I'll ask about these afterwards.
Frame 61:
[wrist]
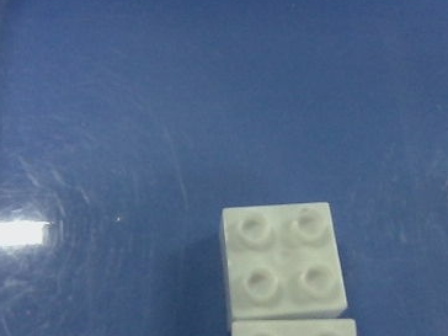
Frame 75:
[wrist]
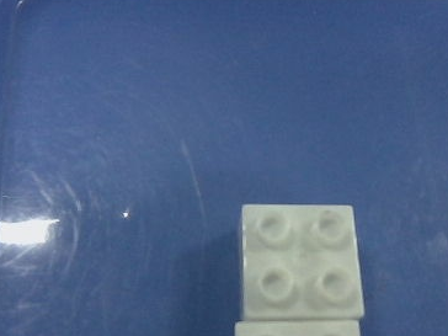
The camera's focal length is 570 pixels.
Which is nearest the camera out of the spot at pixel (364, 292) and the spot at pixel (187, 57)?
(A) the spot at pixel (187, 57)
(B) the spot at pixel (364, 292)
B
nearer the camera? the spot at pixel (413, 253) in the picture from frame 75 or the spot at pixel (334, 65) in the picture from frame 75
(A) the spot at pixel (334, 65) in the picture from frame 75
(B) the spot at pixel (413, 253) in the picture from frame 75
B
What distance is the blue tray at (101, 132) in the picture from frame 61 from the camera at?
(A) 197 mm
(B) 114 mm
A
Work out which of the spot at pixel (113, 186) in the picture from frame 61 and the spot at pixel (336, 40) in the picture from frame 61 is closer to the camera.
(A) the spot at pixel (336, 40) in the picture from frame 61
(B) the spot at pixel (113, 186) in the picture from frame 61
B
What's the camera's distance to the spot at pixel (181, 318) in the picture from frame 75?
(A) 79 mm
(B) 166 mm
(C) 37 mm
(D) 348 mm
B
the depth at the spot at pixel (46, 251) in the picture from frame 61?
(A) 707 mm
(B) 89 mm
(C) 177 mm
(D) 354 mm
C
